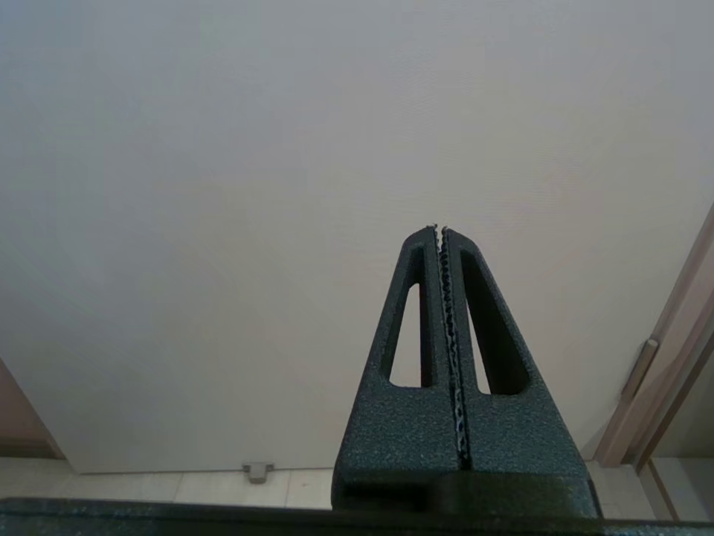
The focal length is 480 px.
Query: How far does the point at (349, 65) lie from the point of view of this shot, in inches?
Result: It's roughly 17.8 in from the lens.
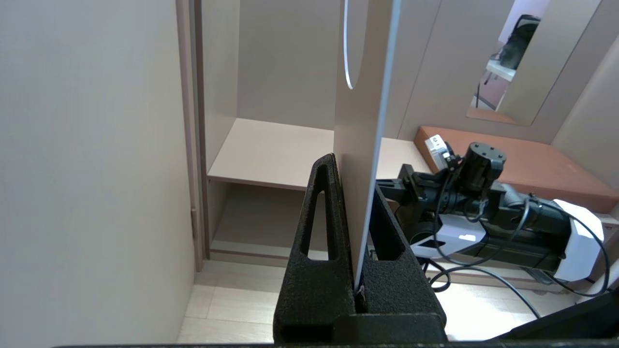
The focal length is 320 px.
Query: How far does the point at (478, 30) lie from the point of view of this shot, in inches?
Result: It's roughly 47.9 in from the lens.
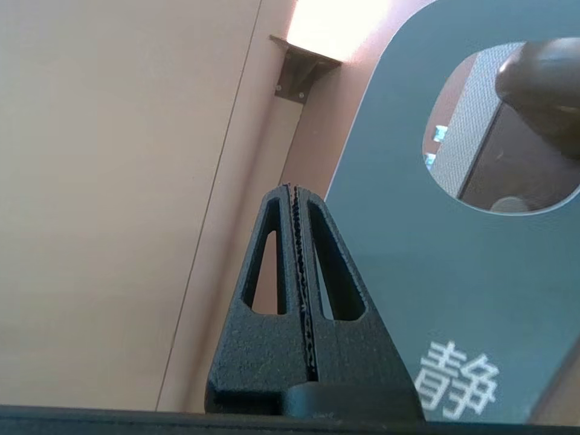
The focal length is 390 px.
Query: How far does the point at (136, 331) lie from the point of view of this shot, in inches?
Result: It's roughly 20.1 in from the lens.
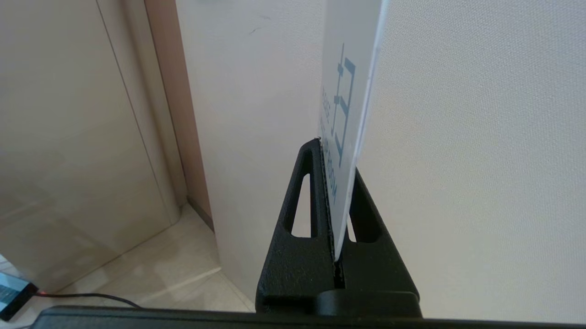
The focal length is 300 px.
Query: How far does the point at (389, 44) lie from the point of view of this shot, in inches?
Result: It's roughly 9.8 in from the lens.
